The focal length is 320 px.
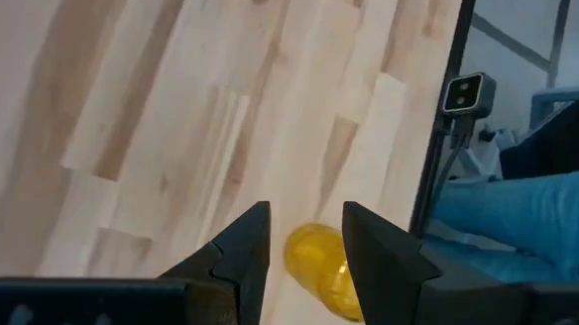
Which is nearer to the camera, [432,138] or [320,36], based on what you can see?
[320,36]

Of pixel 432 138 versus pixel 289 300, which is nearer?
pixel 289 300

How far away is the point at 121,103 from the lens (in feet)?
0.893

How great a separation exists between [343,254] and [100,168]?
21.4 centimetres

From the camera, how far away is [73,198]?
257 millimetres

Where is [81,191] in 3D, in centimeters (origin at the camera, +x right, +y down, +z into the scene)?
(-17.2, 2.4, 26.0)

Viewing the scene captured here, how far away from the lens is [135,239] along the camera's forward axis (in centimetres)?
27.5

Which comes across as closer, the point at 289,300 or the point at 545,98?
the point at 289,300

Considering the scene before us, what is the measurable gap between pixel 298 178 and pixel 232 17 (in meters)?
0.173

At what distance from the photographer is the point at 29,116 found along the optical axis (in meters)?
0.247

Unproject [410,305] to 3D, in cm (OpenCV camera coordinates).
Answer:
(2.4, 2.9, 6.4)

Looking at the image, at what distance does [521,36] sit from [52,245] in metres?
2.308

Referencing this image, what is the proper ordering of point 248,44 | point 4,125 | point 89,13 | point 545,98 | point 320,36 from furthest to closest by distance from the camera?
point 545,98, point 320,36, point 248,44, point 89,13, point 4,125

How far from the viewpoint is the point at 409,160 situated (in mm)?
390

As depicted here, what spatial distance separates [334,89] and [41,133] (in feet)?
0.899

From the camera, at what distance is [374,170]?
0.370 m

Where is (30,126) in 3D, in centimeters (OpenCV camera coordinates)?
(-20.5, -2.9, 24.7)

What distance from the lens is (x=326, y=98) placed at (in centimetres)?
34.8

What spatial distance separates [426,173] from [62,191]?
15.05 inches

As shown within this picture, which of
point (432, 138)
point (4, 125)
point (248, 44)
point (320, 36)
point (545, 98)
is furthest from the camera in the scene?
point (545, 98)

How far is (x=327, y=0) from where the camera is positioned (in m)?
0.351

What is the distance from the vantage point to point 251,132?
0.316m

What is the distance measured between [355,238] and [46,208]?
0.266m
